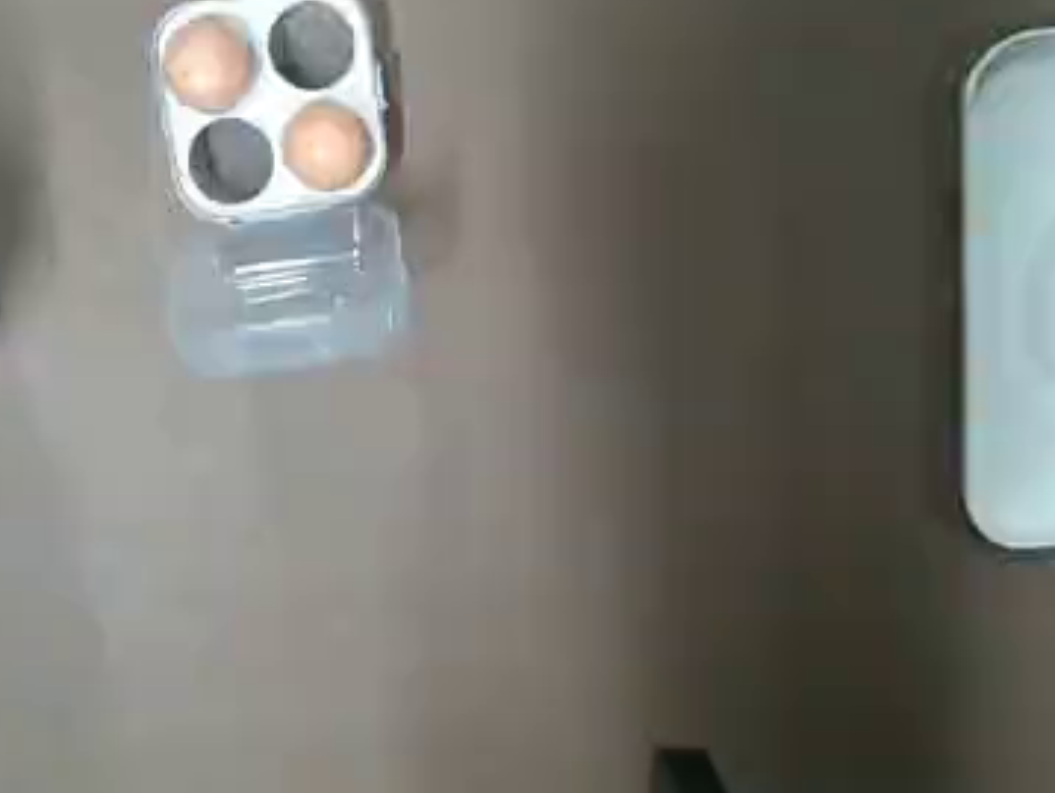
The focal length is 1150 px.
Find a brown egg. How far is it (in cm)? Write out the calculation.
Location: (328, 140)
Edge pixels: (296, 115), (359, 178)
Apparent size = √((359 - 296)² + (178 - 115)²) = 89 px
Physical size ≈ 4.0 cm
Depth = focal length · physical size / apparent size = 1150 · 4.0 / 89 = 51.7 cm
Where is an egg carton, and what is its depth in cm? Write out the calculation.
Location: (237, 178)
Edge pixels: (159, 120), (381, 85)
Apparent size = √((381 - 159)² + (120 - 85)²) = 225 px
Physical size ≈ 10.6 cm
Depth = focal length · physical size / apparent size = 1150 · 10.6 / 225 = 54.2 cm
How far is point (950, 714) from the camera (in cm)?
63.7
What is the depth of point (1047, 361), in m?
0.596
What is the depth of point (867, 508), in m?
0.612
